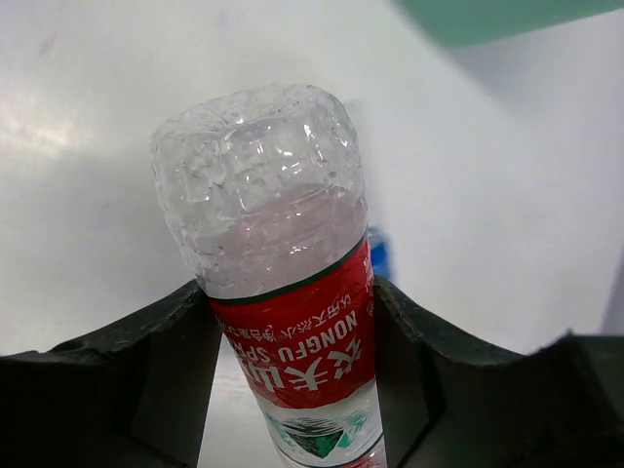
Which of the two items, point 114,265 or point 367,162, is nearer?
point 114,265

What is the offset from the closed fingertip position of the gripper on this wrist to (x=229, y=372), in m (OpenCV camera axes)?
(-0.054, 0.082, 0.129)

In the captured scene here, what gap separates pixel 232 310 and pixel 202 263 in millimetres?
15

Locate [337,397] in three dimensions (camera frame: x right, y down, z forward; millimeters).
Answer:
(8, 50, 120)

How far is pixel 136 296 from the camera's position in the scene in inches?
9.35

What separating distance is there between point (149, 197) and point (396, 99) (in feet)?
0.72

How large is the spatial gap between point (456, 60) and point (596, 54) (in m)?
0.29

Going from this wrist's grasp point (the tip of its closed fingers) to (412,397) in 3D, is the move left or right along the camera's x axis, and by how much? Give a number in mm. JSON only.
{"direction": "right", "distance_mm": 27}

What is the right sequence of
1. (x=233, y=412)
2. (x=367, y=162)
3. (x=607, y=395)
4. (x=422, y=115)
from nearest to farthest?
(x=607, y=395) < (x=233, y=412) < (x=367, y=162) < (x=422, y=115)

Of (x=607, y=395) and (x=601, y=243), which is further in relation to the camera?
(x=601, y=243)

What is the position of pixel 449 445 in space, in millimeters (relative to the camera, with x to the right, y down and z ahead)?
(24, 36, 66)

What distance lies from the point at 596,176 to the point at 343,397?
2.003 feet

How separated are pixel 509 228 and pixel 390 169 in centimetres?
20.5

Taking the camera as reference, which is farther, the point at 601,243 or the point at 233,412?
the point at 601,243

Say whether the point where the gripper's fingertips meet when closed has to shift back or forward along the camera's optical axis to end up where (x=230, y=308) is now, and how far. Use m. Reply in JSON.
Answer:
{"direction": "back", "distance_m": 0.043}

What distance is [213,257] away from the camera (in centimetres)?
10.0

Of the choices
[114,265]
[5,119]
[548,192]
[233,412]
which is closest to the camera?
[5,119]

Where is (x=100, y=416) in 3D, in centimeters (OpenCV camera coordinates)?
(-3.5, 3.0, 6.3)

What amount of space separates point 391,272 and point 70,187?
25.9 cm

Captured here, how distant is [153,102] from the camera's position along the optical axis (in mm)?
229

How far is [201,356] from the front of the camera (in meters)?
0.12

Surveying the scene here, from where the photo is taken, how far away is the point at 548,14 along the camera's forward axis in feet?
0.84

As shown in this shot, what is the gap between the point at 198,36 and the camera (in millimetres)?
238

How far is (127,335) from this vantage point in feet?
0.27

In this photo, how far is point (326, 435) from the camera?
5.01 inches

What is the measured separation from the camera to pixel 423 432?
0.243 ft

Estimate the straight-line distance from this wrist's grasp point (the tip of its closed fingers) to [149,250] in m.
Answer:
0.13
